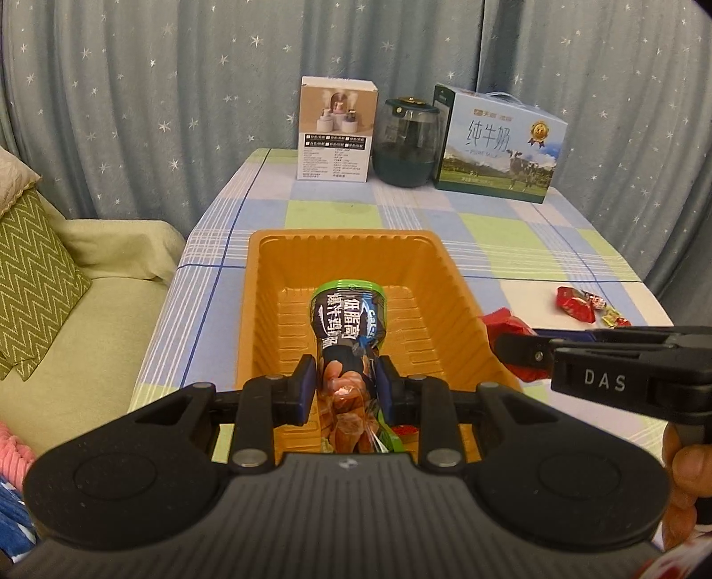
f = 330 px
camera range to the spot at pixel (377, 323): 18 centimetres.
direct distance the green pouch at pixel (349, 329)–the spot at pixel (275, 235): 21 centimetres.
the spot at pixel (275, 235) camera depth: 35 centimetres.
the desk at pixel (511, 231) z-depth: 54 centimetres.
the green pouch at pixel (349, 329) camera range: 17 centimetres.
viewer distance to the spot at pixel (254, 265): 31 centimetres.
